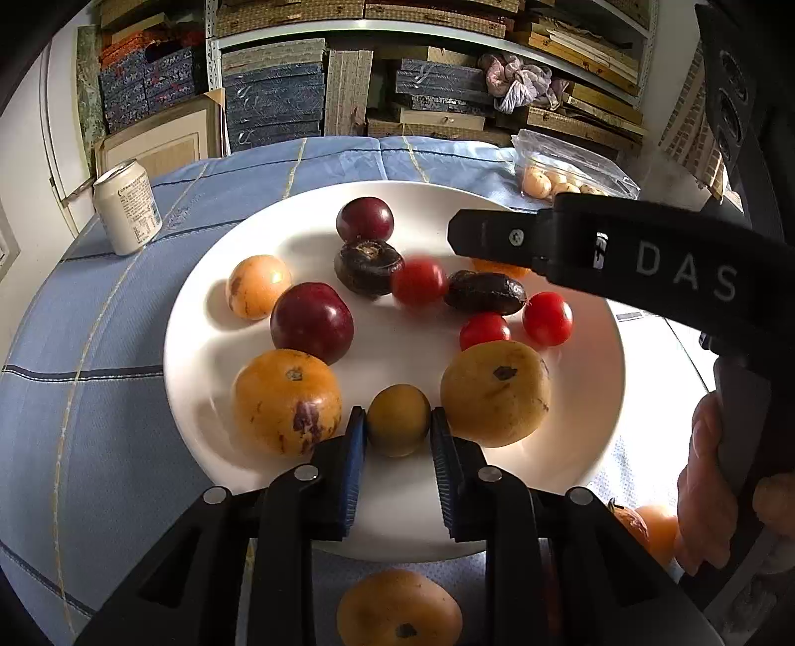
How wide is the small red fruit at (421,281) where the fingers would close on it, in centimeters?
3 centimetres
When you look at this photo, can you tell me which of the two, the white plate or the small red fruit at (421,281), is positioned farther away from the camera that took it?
the small red fruit
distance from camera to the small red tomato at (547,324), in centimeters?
15 centimetres
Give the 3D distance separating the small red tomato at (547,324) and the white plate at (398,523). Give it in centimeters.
13 centimetres
